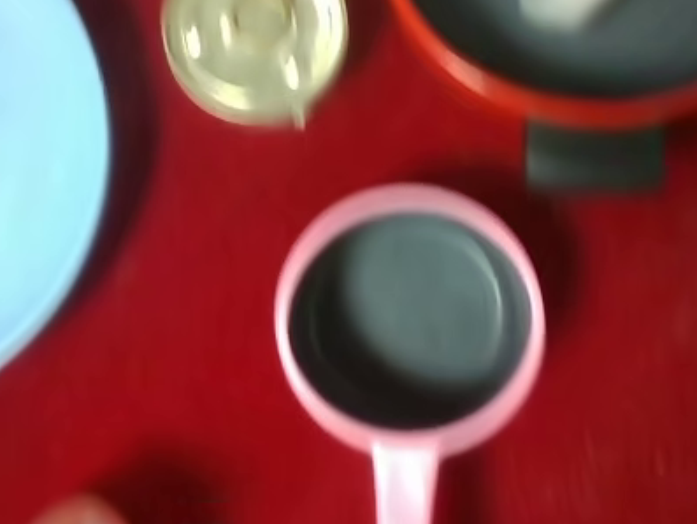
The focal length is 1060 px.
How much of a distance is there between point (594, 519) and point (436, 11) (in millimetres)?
190

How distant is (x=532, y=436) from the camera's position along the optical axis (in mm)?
389

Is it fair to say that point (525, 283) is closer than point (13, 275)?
Yes

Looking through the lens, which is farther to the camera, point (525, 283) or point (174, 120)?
point (174, 120)

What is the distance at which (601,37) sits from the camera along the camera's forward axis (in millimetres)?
391

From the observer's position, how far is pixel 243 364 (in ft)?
1.298

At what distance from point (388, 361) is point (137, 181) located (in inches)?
4.53

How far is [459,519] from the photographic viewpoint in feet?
1.277

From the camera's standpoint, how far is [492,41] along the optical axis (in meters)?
0.387

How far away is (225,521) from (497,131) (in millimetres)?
176

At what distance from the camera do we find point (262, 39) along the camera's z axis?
1.195 feet

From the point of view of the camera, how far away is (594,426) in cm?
38.8

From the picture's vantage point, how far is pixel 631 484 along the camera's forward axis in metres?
0.388

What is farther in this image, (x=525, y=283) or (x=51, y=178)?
(x=51, y=178)

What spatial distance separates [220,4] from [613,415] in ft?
0.656

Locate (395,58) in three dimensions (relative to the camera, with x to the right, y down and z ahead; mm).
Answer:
(17, -74, 390)

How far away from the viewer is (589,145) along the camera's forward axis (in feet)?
1.181

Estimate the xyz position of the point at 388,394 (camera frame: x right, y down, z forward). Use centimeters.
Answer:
(1.4, 4.7, 38.0)

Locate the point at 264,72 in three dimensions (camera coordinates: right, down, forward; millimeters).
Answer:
(-29, -66, 370)

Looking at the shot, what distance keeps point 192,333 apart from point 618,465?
0.161 m

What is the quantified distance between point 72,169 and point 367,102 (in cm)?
11.2
